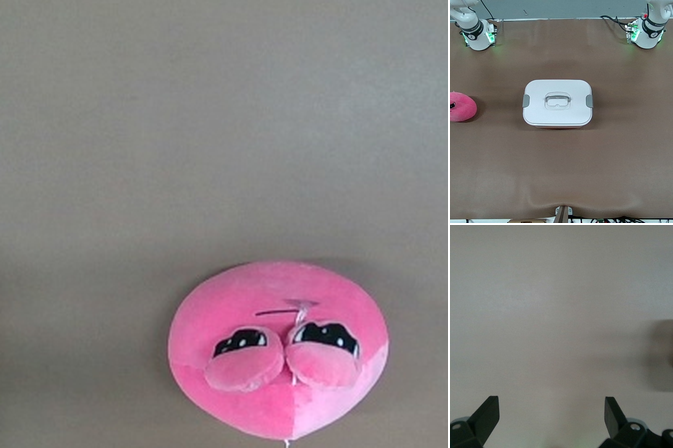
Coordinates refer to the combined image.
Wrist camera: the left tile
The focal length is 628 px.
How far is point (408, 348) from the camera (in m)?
0.621
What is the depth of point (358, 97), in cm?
58.1
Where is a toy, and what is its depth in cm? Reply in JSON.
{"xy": [277, 348], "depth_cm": 43.8}
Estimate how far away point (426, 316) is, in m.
0.615
